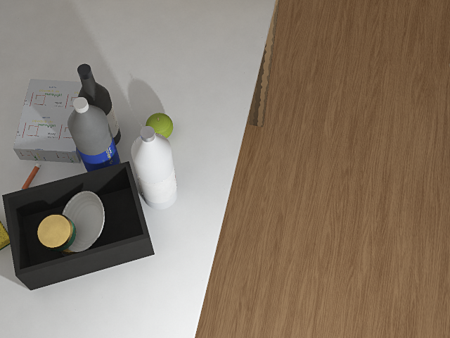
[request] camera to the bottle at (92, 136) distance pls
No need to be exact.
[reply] 1.4 m.
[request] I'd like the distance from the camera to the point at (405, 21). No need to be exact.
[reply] 2.8 m.
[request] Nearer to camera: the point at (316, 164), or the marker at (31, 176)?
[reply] The marker at (31, 176).
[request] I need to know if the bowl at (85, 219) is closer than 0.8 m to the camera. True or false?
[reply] False.
